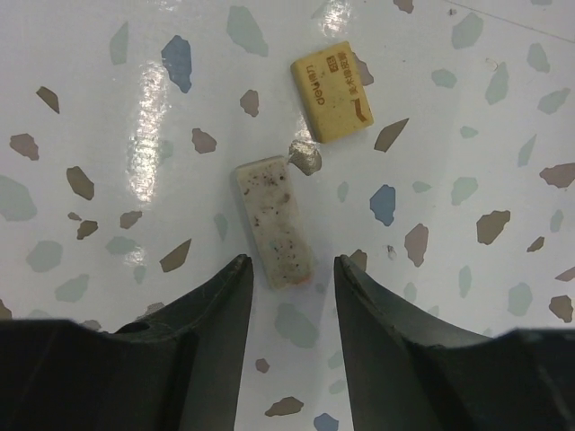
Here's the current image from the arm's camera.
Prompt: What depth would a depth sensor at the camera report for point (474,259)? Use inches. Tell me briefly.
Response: Estimated at 7 inches.

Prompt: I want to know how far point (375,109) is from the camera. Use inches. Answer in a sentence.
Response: Point (375,109) sits about 6 inches away.

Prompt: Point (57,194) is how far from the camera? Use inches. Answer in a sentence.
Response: I'd say 5 inches.

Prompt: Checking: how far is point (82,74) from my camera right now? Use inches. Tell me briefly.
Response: 5 inches, roughly.

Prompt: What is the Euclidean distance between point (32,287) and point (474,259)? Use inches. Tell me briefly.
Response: 8 inches

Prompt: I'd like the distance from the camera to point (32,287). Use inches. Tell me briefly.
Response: Maybe 6 inches.

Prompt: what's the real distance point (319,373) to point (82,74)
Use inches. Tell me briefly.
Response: About 7 inches, straight-line.

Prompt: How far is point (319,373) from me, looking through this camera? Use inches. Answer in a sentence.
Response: Point (319,373) sits about 7 inches away.

